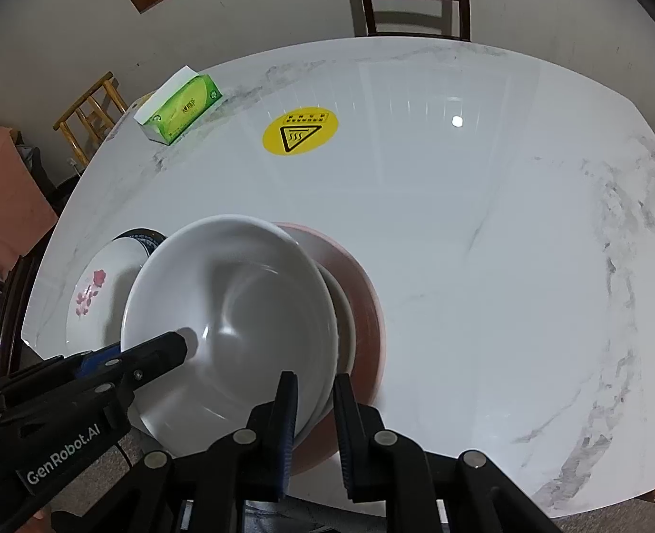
the pink plate at <366, 297> distance from viewpoint = 14.7 cm
front-most of the spot at <314, 162>, the spot at <429, 395> = The spot at <429, 395>
the rose-patterned plate at <96, 283> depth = 28.6 cm
closest to lens, the spot at <245, 77> or the spot at <498, 420> = The spot at <498, 420>
estimated depth of the spot at <207, 358> = 15.9 cm
proximity winner the spot at <246, 96> vs the spot at <496, 148> = The spot at <496, 148>
